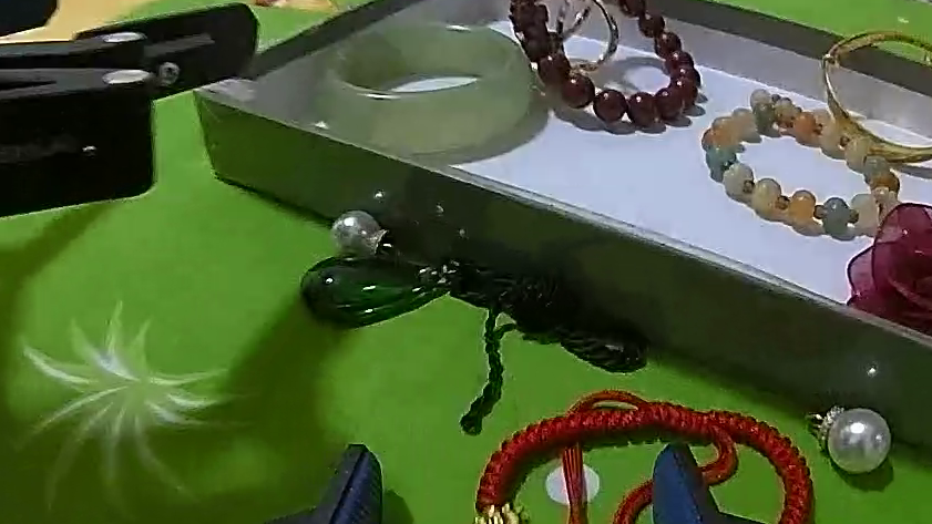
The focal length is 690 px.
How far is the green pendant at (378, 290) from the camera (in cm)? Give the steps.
Real size ~ 3.6 cm
Edges: (302, 293), (446, 289)
Size in pixels = sqrt((446 - 302)**2 + (293 - 289)**2) = 144 px
Distance = focal length * real size / size in pixels = 690 * 3.6 / 144 = 17.2 cm
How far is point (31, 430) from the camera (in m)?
0.132
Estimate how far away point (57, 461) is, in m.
0.127
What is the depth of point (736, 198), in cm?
20.1
